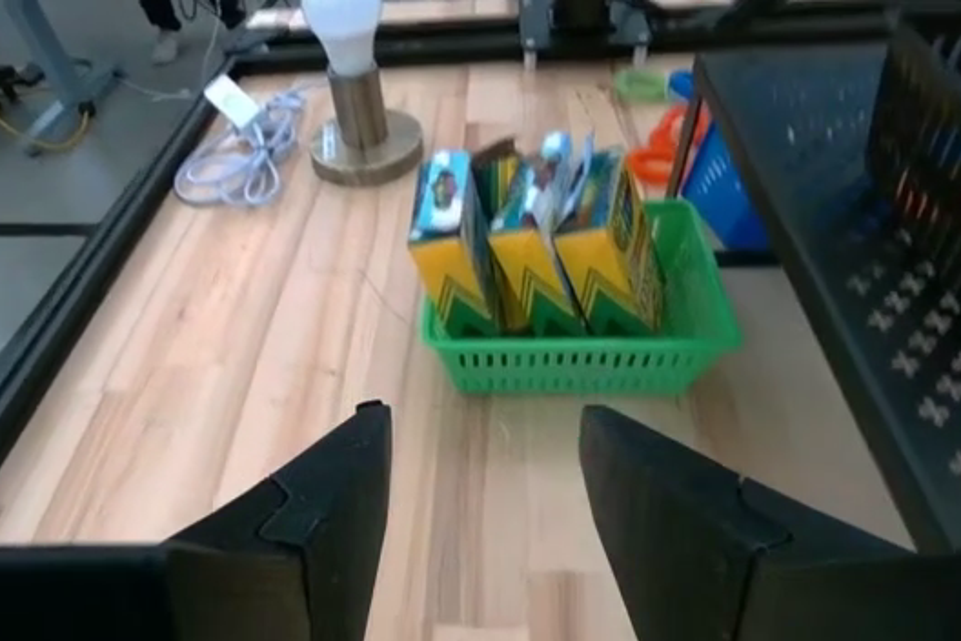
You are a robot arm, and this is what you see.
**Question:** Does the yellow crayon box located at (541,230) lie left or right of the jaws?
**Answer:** Confirmed: right.

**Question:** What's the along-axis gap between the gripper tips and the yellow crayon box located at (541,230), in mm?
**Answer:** Approx. 177 millimetres.

